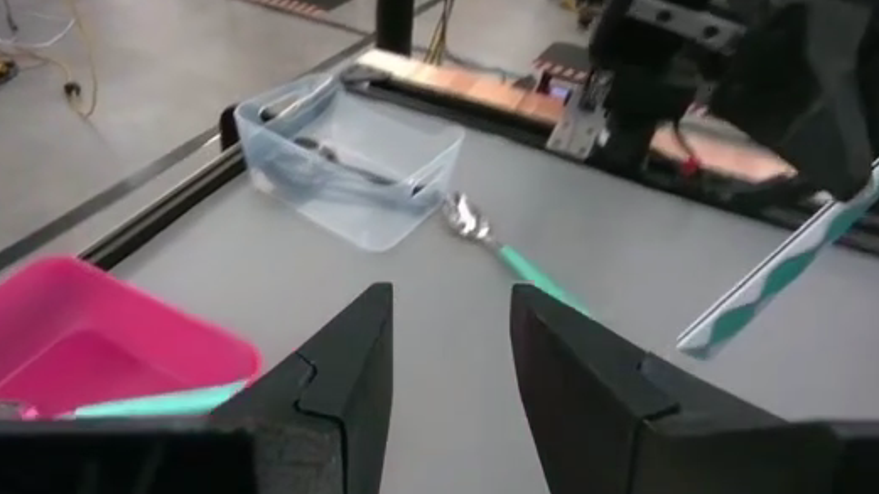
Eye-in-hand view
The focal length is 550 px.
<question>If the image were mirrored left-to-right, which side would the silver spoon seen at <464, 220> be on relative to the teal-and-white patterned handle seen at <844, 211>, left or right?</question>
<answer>Right</answer>
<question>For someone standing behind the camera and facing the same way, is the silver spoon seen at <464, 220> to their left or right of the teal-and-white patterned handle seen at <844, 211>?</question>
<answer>Left</answer>
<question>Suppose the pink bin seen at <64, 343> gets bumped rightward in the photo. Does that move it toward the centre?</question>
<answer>Yes</answer>
